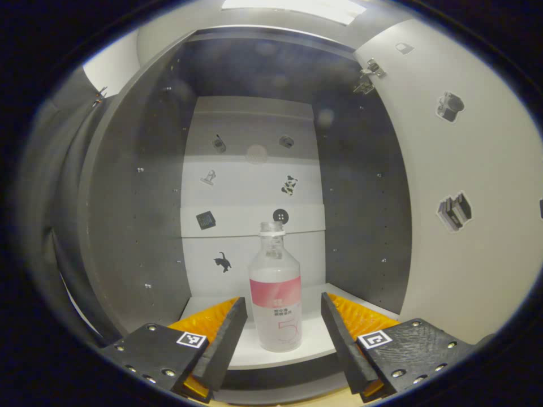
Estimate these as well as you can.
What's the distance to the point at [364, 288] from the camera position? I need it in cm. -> ~30 centimetres
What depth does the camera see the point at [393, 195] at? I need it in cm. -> ~24 centimetres
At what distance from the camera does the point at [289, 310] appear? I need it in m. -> ~0.17 metres
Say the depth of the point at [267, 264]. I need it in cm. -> ~18 centimetres
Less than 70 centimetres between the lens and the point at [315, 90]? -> yes
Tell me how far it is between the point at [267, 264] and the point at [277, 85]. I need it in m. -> ~0.51 metres
